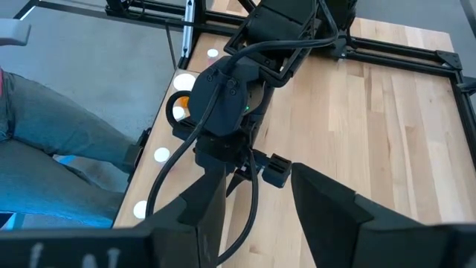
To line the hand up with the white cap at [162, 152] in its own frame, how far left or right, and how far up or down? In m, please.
Move 0.143 m to the left and 0.123 m down.
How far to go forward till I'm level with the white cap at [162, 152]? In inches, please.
11.0 in more.
